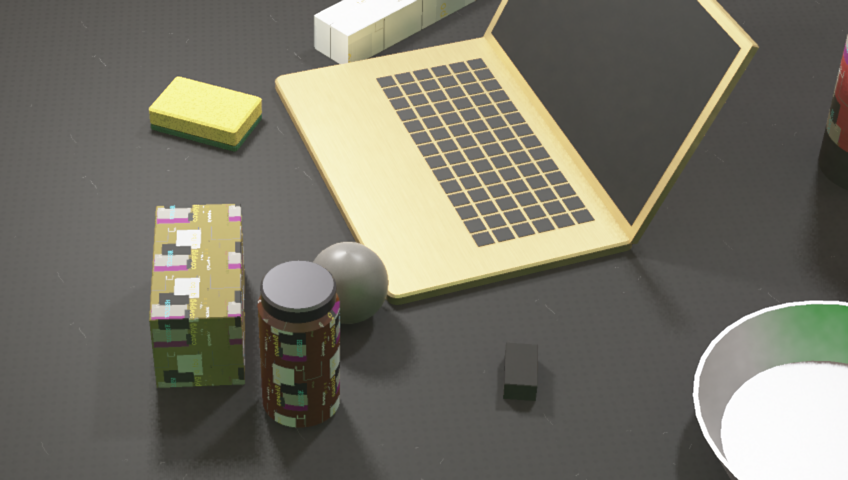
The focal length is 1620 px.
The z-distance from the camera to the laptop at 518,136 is 5.0 feet.
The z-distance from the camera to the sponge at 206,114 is 4.9 feet.
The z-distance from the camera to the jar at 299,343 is 3.9 feet.
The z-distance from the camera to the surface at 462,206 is 4.7 feet.
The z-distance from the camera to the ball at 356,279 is 4.2 feet.
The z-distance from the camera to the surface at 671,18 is 4.6 feet.
